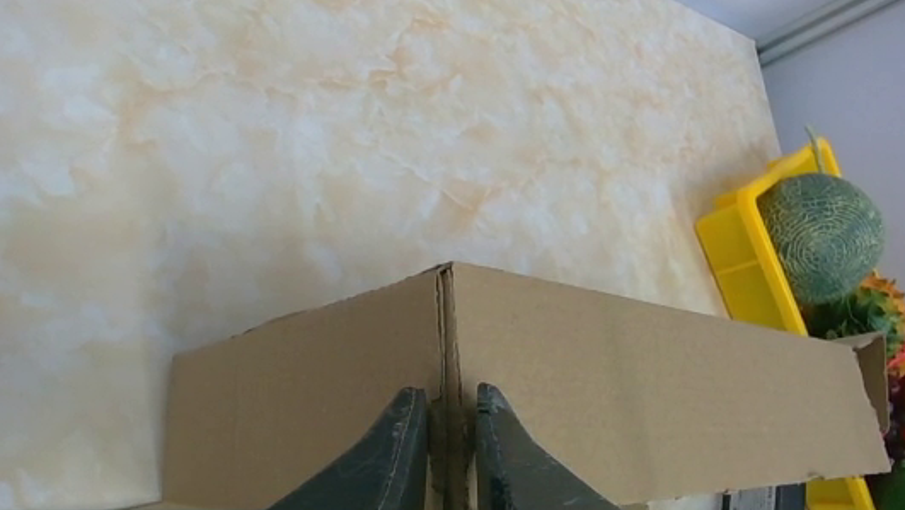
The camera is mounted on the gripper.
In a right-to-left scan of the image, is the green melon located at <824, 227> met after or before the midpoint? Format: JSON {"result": "before"}
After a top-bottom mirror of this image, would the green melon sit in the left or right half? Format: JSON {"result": "right"}
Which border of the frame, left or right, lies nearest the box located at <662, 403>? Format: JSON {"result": "right"}
